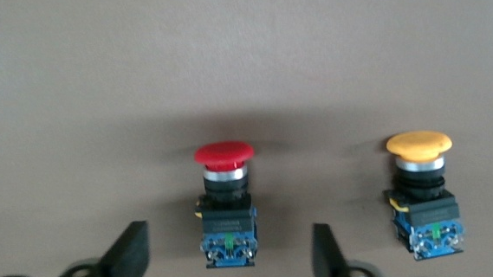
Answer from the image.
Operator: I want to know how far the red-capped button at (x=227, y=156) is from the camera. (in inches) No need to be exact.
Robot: The range from the camera to the red-capped button at (x=227, y=156) is 8in.
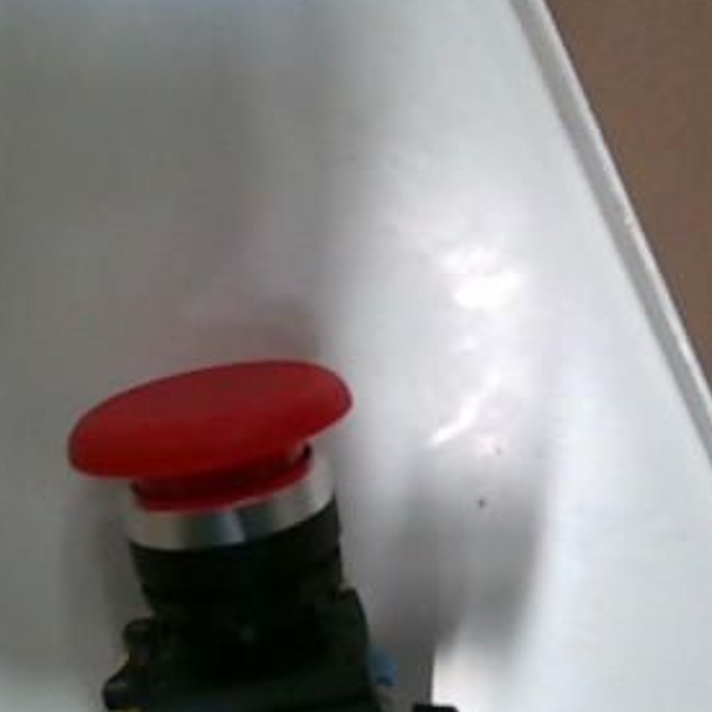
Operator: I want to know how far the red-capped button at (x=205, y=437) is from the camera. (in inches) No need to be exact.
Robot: The range from the camera to the red-capped button at (x=205, y=437) is 5in.
